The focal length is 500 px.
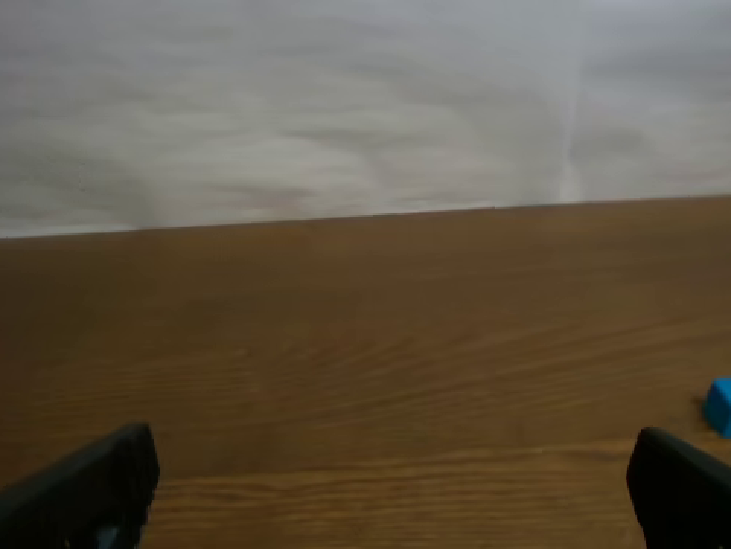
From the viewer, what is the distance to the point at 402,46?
0.544 m

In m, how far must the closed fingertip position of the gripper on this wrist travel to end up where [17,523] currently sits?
0.059

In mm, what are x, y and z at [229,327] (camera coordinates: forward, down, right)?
(448, 47, -121)

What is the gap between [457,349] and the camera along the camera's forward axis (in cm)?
39.8

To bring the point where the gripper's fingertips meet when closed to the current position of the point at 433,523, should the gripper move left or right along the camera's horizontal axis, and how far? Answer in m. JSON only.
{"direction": "right", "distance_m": 0.033}

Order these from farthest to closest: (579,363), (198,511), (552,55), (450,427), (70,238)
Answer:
(70,238) > (552,55) > (579,363) > (450,427) > (198,511)

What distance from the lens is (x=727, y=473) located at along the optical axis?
0.073 metres

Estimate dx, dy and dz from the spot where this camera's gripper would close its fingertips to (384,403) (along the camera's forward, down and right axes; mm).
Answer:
(256, 56, 9)

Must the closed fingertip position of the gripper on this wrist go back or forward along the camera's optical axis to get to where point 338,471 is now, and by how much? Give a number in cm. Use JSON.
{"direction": "forward", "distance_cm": 20.9}

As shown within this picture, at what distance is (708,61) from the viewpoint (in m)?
0.554

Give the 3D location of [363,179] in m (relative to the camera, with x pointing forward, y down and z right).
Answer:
(0.620, -0.119, -0.002)

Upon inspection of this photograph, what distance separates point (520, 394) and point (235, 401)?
207mm

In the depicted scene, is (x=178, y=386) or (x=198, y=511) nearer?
(x=198, y=511)

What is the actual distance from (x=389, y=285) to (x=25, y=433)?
31.2 cm

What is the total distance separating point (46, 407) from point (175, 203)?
31.8 cm

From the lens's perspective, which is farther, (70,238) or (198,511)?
(70,238)

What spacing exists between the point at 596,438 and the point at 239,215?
1.597 ft

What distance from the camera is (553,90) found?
0.570m

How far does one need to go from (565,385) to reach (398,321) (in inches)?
5.88

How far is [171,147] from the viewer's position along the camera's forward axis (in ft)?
1.951

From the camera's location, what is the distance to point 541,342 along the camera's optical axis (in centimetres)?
39.9

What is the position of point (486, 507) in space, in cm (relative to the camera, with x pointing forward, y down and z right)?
(27.7, 13.2, 6.9)

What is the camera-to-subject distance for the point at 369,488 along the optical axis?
0.293 meters

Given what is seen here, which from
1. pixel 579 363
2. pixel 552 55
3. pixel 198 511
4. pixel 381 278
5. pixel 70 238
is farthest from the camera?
pixel 70 238

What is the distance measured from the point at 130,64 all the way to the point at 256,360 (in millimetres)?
371

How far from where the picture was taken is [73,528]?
7.9 cm

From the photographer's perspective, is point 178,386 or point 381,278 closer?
point 178,386
